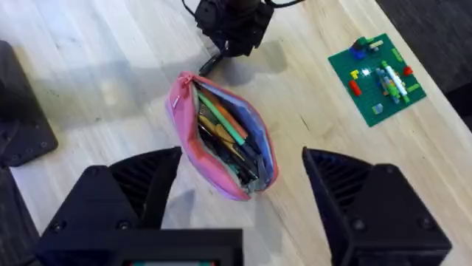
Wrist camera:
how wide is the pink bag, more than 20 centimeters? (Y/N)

N

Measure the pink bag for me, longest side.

About 21 centimeters

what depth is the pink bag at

About 40 centimeters

